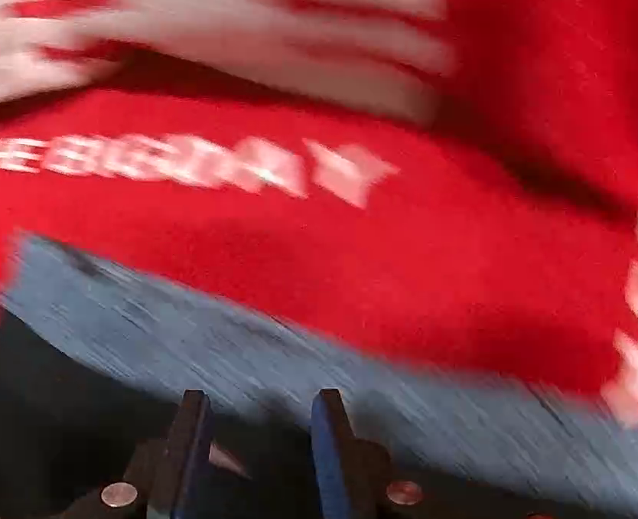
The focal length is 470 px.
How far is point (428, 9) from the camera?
0.440ft

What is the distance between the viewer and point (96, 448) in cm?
17.8

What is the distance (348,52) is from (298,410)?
140mm

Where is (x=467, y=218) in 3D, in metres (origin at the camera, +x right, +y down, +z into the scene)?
(0.074, -0.021, 0.226)

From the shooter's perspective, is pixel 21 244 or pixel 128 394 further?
pixel 21 244

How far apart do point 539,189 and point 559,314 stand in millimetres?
68

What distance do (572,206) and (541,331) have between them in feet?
0.223

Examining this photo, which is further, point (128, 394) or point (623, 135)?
point (128, 394)

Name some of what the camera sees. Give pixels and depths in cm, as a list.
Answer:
- waistband (194, 331): 19.0 cm

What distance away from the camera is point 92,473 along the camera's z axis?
0.573 feet

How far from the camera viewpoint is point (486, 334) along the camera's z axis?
0.681 ft

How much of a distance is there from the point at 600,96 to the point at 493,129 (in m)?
0.060

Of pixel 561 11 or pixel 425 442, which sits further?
pixel 425 442

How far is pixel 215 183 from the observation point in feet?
0.785

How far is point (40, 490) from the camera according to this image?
0.580ft

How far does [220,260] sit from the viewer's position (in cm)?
22.7

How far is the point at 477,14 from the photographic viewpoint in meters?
0.130

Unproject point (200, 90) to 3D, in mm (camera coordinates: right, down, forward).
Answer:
(-67, -100, 259)
